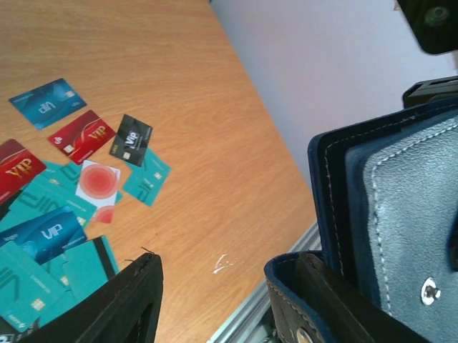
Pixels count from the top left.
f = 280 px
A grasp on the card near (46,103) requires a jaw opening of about 6 cm.
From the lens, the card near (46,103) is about 40 cm away.
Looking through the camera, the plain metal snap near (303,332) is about 8 cm away.
